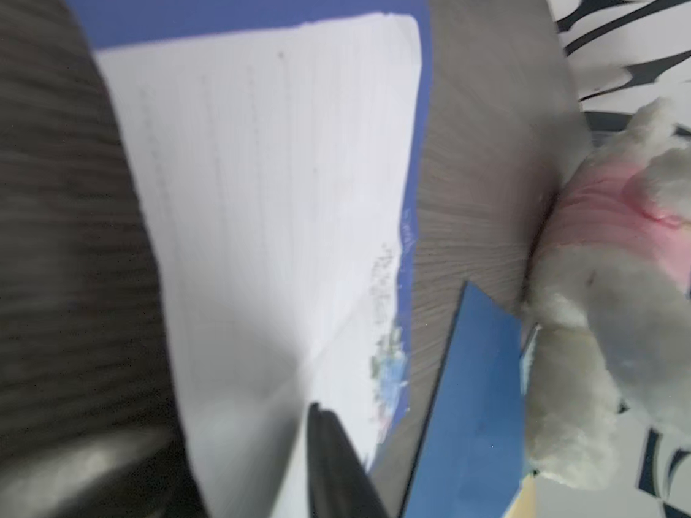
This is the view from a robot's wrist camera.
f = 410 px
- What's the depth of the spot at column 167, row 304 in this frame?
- Approximately 6.9 centimetres.
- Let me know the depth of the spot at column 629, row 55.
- It's about 40.7 centimetres away.
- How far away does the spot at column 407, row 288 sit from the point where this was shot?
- Around 16.7 centimetres.
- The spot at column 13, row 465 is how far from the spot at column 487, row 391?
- The distance is about 30.4 centimetres.
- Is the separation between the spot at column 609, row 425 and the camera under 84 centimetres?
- Yes
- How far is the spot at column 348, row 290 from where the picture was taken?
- About 12.0 centimetres.
